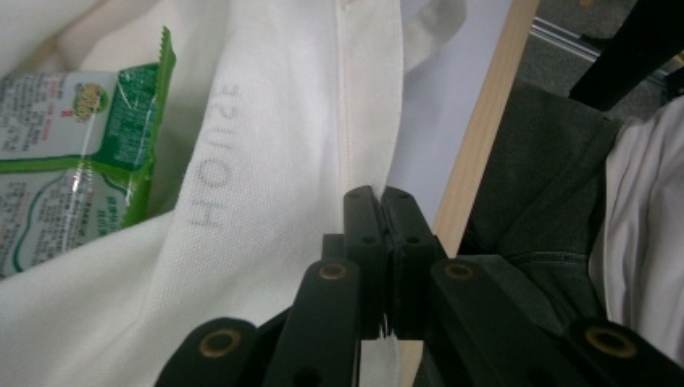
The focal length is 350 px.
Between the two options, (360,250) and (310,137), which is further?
(310,137)

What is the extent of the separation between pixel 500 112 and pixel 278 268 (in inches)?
8.17

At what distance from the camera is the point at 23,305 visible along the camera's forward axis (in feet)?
0.287

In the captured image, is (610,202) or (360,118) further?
(610,202)

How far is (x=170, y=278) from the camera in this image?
0.271ft

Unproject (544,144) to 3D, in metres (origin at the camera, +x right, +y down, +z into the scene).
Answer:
(0.196, -0.048, 0.338)

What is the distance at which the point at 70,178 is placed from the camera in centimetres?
13.8

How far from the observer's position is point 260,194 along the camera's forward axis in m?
0.095

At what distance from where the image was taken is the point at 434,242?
0.078m

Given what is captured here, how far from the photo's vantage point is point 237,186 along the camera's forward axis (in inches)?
3.61

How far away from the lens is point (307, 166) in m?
0.118

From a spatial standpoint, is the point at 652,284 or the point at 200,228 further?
the point at 652,284

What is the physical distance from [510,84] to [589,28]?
1.349m

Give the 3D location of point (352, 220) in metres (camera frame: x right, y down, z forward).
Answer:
(0.003, 0.007, 0.089)

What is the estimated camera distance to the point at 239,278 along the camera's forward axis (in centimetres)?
9.4

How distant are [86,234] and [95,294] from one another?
0.183 ft

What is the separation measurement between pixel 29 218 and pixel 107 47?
3.84 inches
